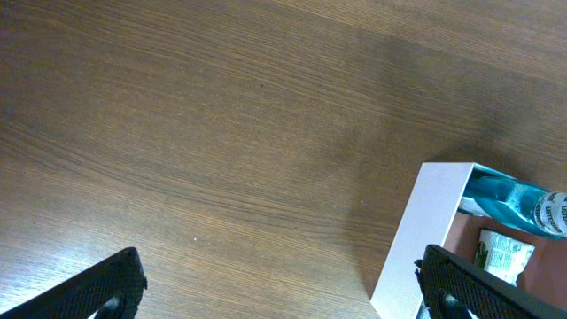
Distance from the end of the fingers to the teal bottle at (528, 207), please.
0.231 m away.

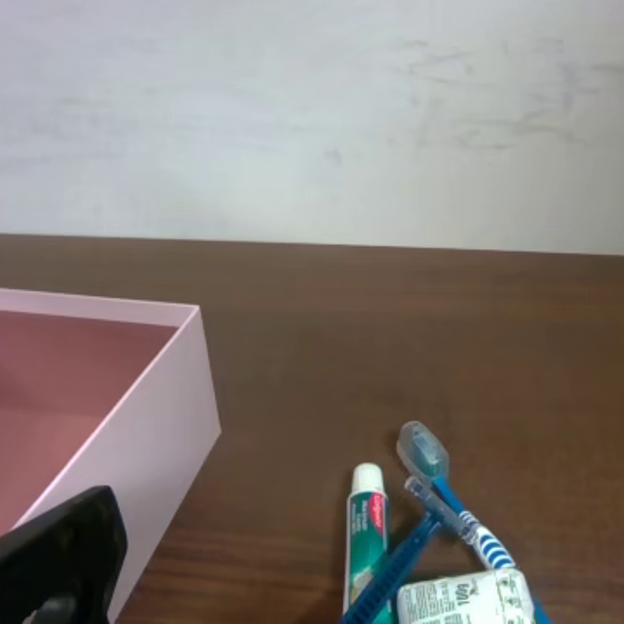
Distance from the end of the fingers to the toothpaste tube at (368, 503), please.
0.197 m away.

